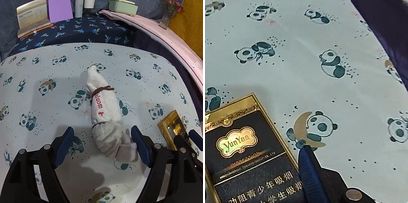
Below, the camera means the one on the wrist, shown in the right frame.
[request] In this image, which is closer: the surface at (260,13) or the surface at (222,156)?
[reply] the surface at (222,156)
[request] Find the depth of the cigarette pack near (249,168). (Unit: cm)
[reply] 12.6 cm
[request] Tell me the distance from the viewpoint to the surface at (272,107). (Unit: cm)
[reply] 16.9 cm
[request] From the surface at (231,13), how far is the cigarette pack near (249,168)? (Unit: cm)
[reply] 19.4 cm
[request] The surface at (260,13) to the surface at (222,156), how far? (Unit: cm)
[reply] 18.1 cm
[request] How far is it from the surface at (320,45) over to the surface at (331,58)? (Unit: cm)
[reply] 2.0 cm
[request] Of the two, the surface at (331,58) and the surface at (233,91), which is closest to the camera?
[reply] the surface at (233,91)
